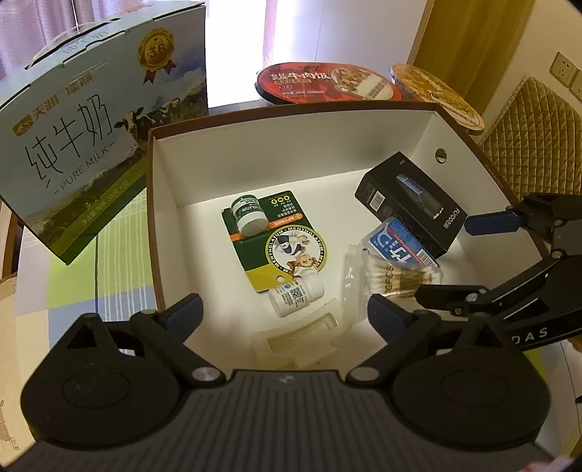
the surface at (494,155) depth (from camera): 67.4 cm
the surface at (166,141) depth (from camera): 21.1 cm
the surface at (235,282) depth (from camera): 25.5 cm
